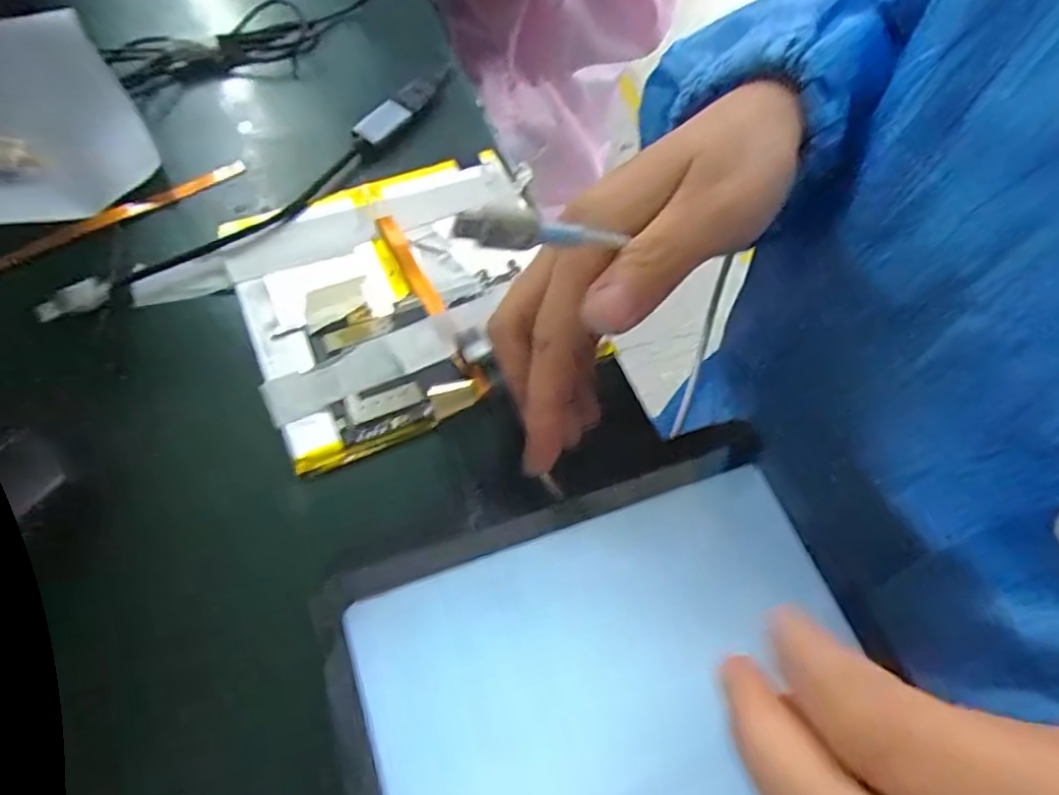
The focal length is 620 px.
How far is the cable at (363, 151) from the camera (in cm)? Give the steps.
Endpoints: (42, 322), (446, 82)
True span ≈ 20.9 cm
Apparent span = √((446 - 42)² + (322 - 82)²) = 470 px
Depth = focal length · true span / apparent span = 620 · 20.9 / 470 = 27.6 cm
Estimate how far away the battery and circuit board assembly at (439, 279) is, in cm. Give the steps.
Endpoints: (256, 359), (533, 249)
True span ≈ 12.2 cm
Apparent span = √((533 - 256)² + (359 - 249)²) = 298 px
Depth = focal length · true span / apparent span = 620 · 12.2 / 298 = 25.4 cm
